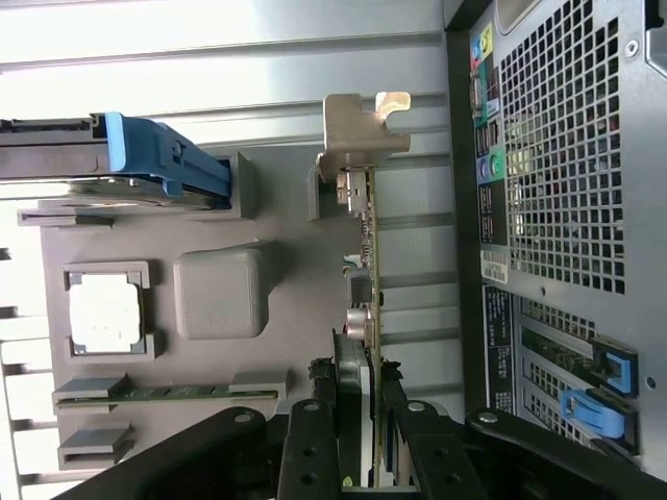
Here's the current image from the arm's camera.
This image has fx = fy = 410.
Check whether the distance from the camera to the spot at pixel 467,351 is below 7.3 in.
No.
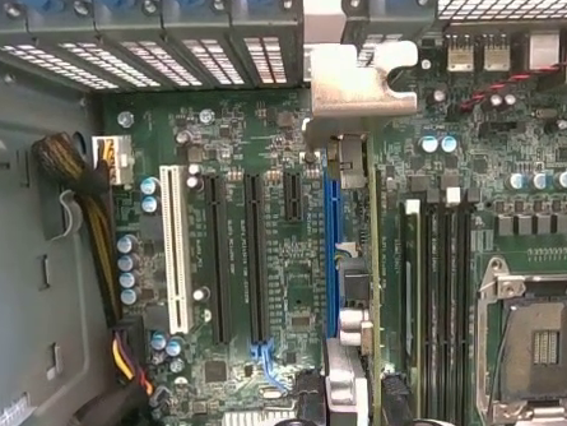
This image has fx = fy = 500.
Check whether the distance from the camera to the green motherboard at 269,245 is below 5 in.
No.
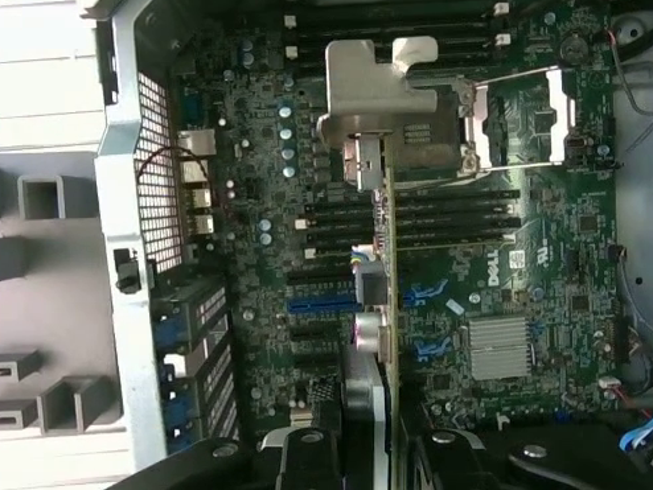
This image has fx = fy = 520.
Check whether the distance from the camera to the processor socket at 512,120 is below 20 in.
Yes.
